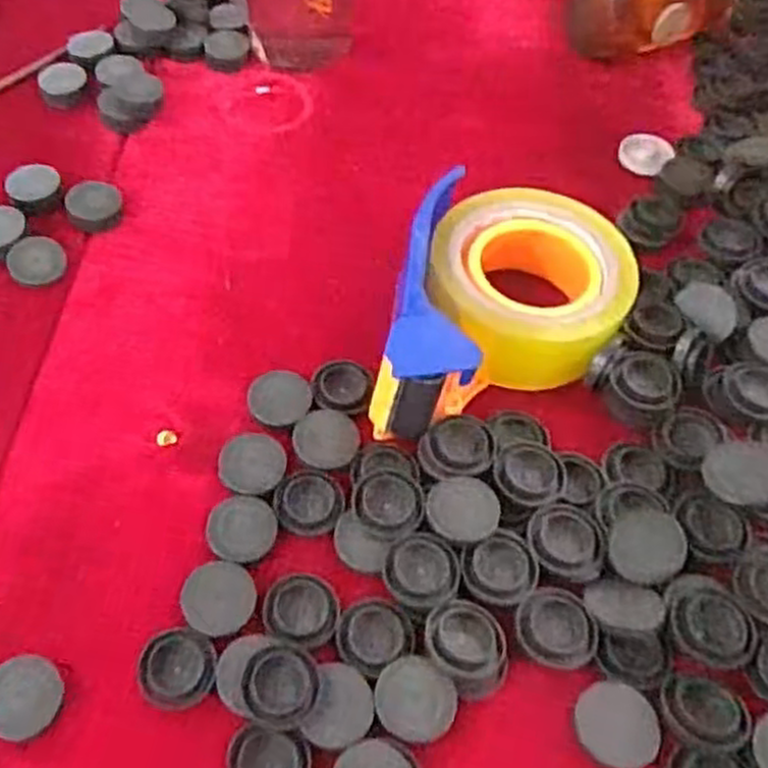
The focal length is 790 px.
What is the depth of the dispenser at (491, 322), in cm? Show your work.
Opposite edges: (461, 165), (397, 439)
True size ~ 14.3 cm
Size in pixels = sqrt((461 - 397)**2 + (439 - 165)**2) = 281 px
Depth = focal length * true size / size in pixels = 790 * 14.3 / 281 = 40.2 cm
